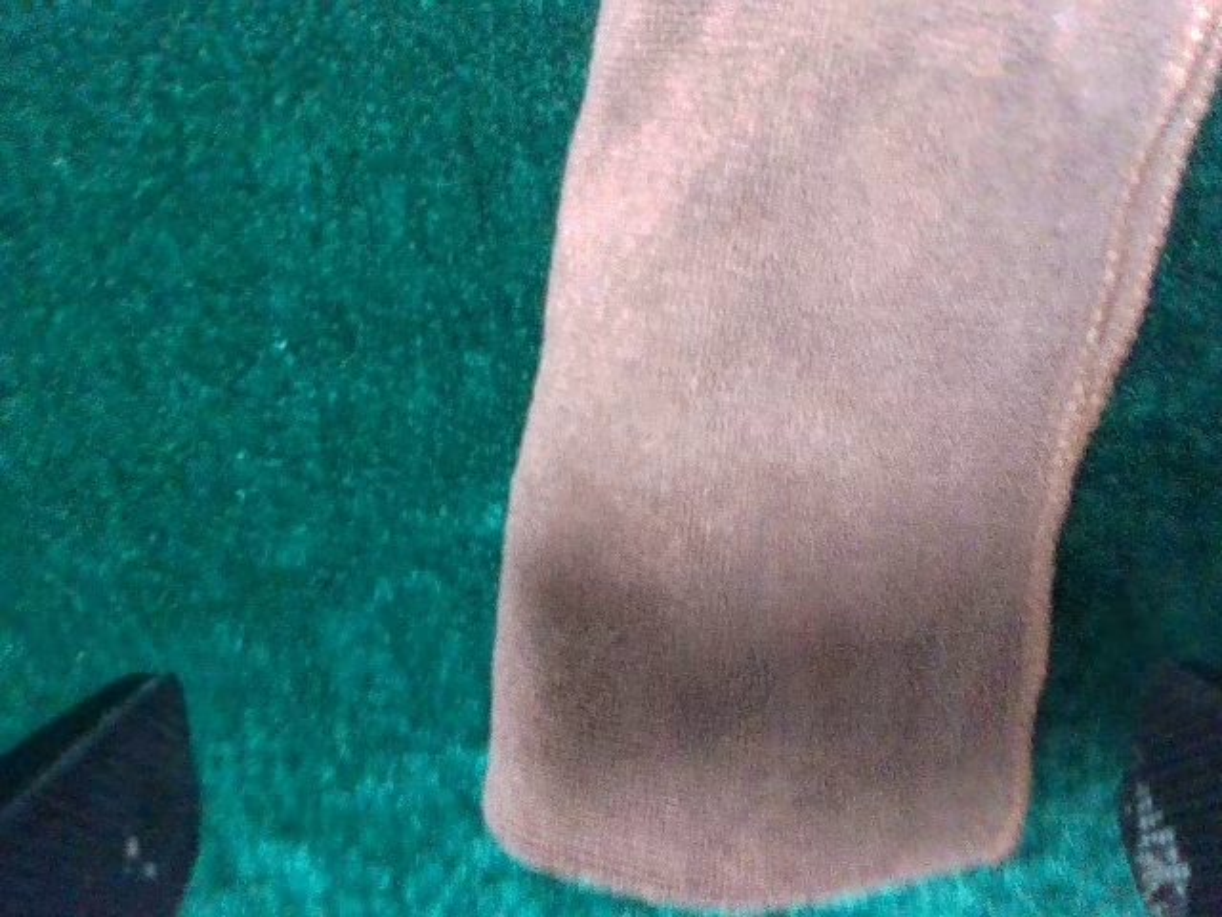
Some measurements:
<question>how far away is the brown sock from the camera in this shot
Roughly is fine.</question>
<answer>17 cm.</answer>
